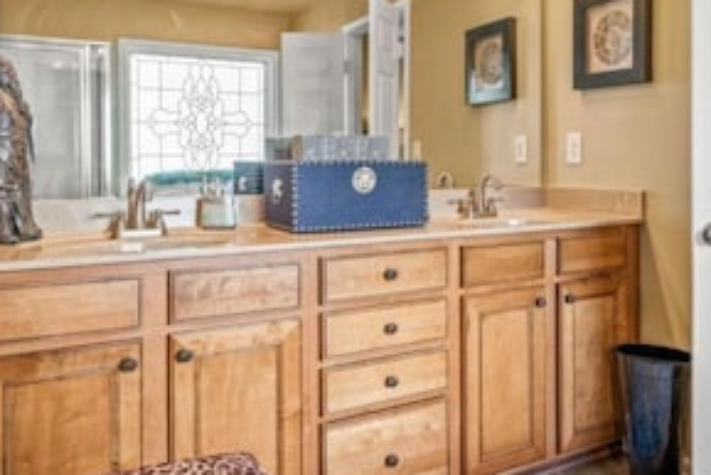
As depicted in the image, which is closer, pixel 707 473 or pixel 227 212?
pixel 707 473

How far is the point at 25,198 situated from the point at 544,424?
1690mm

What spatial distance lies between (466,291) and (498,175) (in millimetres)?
870

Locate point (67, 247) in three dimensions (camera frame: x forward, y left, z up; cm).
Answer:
(182, 68, -1)

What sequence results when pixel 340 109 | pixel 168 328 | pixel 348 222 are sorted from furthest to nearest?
1. pixel 340 109
2. pixel 348 222
3. pixel 168 328

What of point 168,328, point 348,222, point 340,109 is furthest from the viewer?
point 340,109

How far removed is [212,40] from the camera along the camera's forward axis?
232cm

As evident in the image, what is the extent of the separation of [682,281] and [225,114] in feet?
5.48

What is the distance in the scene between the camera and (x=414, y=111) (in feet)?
8.66

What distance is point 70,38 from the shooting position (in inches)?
86.0

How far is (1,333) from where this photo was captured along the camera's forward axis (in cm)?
162

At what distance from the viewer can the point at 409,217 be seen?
2187 mm

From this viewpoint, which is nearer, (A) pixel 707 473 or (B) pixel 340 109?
(A) pixel 707 473

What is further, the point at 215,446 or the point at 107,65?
the point at 107,65

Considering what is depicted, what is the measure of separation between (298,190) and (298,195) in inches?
0.6

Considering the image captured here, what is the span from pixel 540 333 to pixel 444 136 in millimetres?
910

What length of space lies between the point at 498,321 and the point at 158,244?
3.42 feet

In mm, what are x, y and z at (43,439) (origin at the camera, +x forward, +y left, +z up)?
(1686, 661, -431)

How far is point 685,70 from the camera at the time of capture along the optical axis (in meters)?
2.18

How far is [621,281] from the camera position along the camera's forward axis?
2399 millimetres

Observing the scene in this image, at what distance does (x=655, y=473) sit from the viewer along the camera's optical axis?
2169 mm

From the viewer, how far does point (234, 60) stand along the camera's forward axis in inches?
92.0

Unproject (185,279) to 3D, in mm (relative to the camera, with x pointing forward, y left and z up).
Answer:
(1779, 394, -92)
